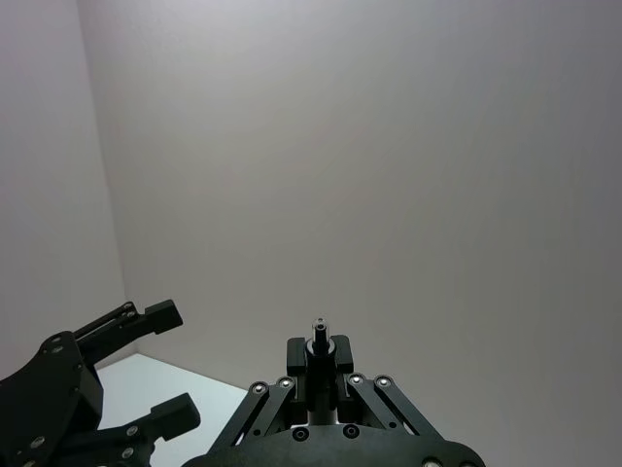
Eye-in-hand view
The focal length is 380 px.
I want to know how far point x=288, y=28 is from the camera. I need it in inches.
21.0 inches
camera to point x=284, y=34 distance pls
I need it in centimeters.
54.0 centimeters
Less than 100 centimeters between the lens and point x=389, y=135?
Yes
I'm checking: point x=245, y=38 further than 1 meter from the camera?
No
